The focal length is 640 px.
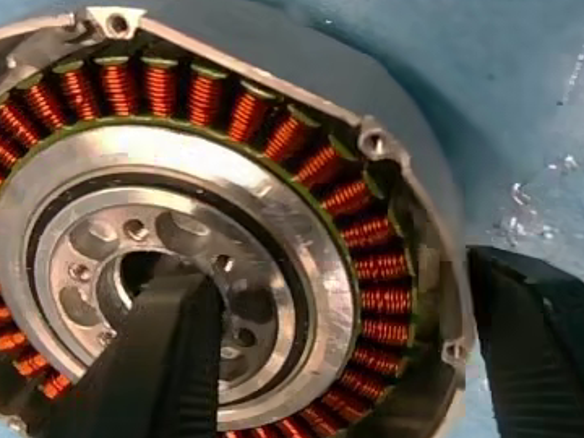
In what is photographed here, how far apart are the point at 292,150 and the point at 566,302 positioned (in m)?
0.04

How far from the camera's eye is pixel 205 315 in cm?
9.5

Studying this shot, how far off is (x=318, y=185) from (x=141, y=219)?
0.03 metres

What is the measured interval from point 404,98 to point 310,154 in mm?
18

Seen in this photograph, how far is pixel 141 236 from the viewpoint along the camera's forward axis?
103 millimetres

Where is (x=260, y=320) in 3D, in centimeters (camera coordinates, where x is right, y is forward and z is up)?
(-0.5, 10.7, -1.7)

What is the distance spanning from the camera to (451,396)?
10.6 cm

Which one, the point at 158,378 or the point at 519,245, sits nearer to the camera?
the point at 158,378

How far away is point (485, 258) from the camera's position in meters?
0.11

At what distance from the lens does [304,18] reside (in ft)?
0.33

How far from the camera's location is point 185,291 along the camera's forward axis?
0.09 meters

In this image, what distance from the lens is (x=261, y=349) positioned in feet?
0.36

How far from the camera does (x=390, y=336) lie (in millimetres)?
107

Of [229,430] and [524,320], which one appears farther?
[229,430]

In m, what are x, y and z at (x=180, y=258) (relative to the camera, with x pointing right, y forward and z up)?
(-0.018, 0.103, -0.006)

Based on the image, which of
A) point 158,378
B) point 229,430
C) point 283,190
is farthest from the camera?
point 229,430

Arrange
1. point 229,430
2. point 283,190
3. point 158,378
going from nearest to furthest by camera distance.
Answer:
point 158,378 < point 283,190 < point 229,430

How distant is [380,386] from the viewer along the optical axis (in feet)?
0.37

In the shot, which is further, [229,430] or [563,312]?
[229,430]

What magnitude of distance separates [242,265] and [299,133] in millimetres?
24

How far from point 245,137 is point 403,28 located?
1.17 inches

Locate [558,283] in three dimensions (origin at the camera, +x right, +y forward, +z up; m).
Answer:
(0.039, 0.093, -0.009)

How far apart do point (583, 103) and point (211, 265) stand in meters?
0.06
